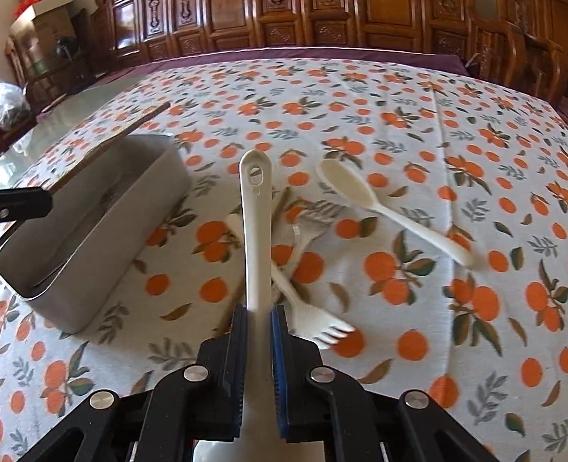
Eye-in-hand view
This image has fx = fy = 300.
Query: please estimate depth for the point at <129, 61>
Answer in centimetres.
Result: 144.2 cm
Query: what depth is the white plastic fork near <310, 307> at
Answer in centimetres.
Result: 19.3 cm
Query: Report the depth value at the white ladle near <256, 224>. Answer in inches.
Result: 5.4 in
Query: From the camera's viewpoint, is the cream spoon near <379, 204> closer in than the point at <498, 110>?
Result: yes
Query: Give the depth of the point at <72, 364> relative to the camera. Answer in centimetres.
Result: 17.6 cm
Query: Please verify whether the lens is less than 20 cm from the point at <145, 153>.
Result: no
